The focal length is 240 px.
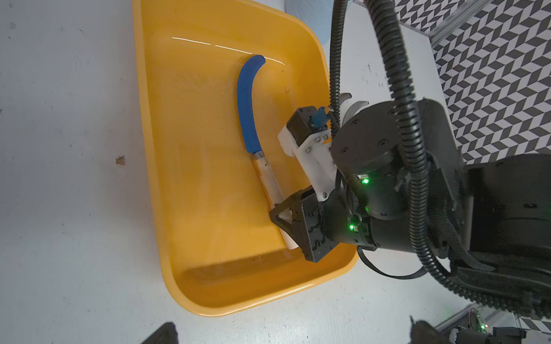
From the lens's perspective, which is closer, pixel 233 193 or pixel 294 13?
pixel 233 193

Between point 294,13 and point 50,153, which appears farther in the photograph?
point 294,13

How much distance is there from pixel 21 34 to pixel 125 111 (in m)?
0.115

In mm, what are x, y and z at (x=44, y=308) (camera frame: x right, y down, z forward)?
(-214, 118, 208)

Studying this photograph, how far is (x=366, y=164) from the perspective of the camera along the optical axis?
0.481 ft

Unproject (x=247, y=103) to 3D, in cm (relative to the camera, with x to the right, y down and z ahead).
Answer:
(-4.0, -9.2, 35.2)

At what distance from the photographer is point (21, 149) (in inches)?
9.16

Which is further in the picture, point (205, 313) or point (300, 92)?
point (300, 92)

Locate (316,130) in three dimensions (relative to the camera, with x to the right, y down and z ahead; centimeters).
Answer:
(4.2, -3.9, 24.2)

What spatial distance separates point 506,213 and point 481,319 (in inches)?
21.25

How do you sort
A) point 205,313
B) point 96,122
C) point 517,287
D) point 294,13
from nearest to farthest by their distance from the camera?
point 517,287 < point 205,313 < point 96,122 < point 294,13

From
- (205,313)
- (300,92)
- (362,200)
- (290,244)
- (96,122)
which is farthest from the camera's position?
(300,92)

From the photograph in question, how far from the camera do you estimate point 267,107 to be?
378mm

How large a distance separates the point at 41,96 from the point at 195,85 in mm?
162

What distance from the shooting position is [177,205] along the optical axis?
0.283 m

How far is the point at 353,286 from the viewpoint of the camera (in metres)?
0.378

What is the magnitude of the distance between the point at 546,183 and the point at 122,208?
0.348m

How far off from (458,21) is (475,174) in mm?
778

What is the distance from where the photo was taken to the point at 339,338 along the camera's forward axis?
342 millimetres

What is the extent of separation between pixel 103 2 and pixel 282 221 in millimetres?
341

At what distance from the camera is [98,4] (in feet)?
1.004

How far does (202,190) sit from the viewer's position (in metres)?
0.302

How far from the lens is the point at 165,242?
0.698ft
